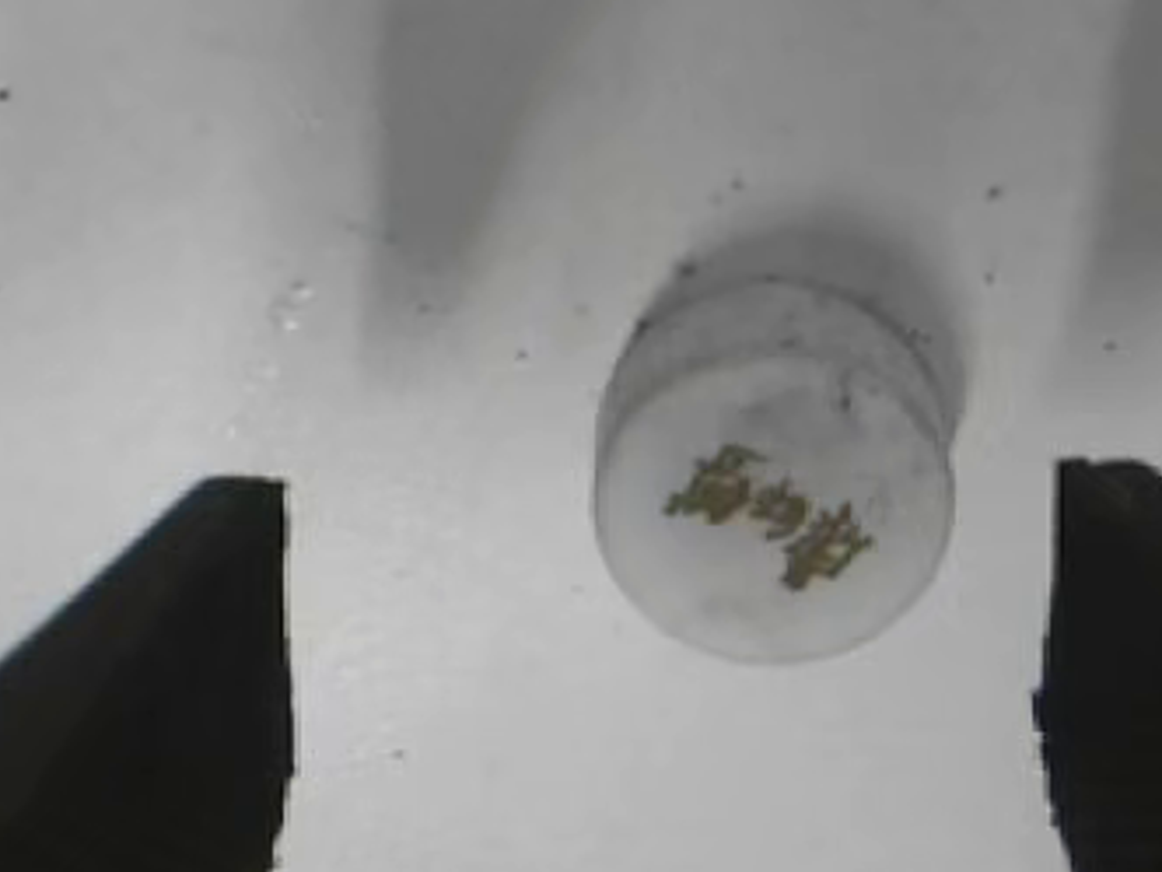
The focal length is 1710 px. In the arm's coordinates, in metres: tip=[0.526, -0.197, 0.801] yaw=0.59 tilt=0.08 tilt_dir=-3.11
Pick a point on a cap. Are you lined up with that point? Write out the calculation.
Cap: at (775, 471)
Going straight down, the gripper lands at: (681, 512)
Offset right in the image ≈ 0.007 m
Offset up in the image ≈ 0.004 m
Image right, in the arm's axes = (cos(yaw), sin(yaw)) = (cos(0.59), sin(0.59)) = (0.831, 0.556)
Image up, in the arm's axes = (-sin(yaw), cos(yaw)) = (-0.556, 0.831)
Move = offset right × image right + offset up × image up = 0.007 × (0.831, 0.556) + 0.004 × (-0.556, 0.831) = (0.004, 0.007) m
New position = tip + move = (0.526, -0.197) + (0.004, 0.007) = (0.530, -0.190) m
Length of the move = √(0.004² + 0.007²) = 0.008 m
Lined up (within 0.02 m)? 0.008 < 0.02, so yes
